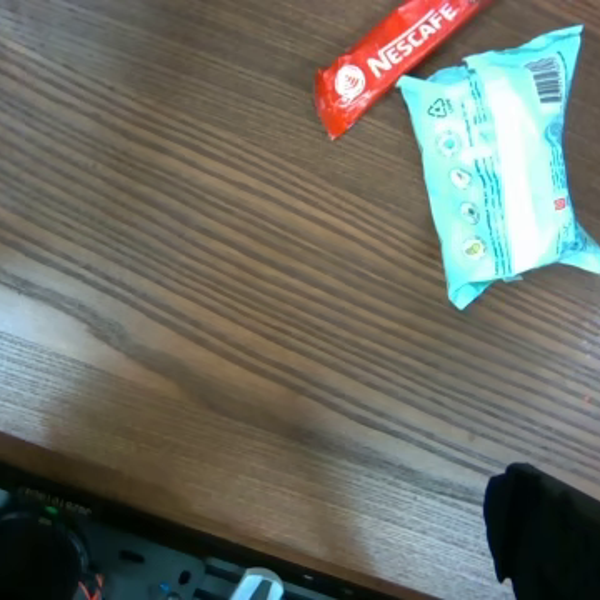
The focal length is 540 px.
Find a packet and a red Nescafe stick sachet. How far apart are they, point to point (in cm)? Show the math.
Packet: at (489, 102), depth: about 24.5 cm
Red Nescafe stick sachet: at (362, 75), depth: about 26.8 cm
Difference across the image: about 5.7 cm
Depth difference = 26.8 - 24.5 = 2.3 cm
Distance = sqrt(difference across the image^2 + depth difference^2) = sqrt(5.7^2 + 2.3^2) = 6.1 cm
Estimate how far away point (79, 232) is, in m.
0.301
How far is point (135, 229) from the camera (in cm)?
30.0
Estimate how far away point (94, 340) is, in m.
0.318
